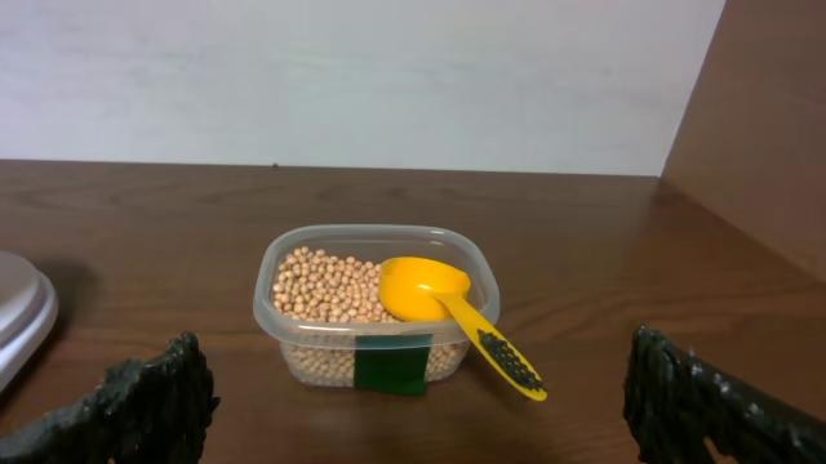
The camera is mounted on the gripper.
fingers to the yellow plastic scoop forward along the tool axis	17.5 cm.
